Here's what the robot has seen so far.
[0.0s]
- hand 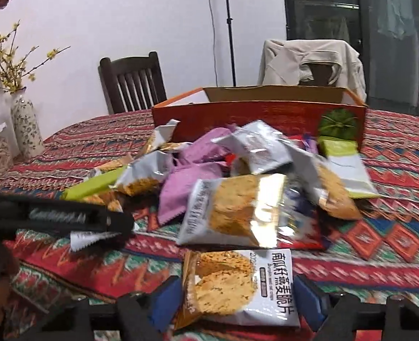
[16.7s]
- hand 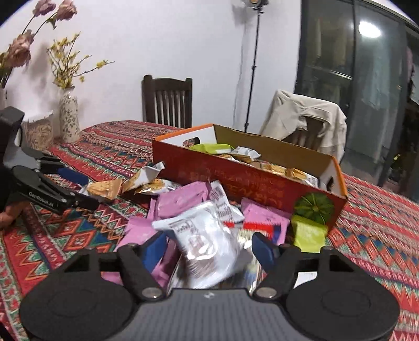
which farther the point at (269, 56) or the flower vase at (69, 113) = the point at (269, 56)
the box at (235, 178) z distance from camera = 278 millimeters
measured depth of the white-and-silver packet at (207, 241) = 150 millimeters
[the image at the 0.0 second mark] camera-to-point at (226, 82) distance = 1891 millimeters
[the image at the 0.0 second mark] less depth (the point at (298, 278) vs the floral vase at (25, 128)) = the point at (298, 278)
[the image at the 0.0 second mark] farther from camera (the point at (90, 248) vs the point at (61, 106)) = the point at (61, 106)
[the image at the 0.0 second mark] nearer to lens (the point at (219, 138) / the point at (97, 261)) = the point at (97, 261)
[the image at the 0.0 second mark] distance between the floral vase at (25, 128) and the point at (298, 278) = 722 millimeters
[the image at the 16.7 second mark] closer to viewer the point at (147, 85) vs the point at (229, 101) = the point at (147, 85)
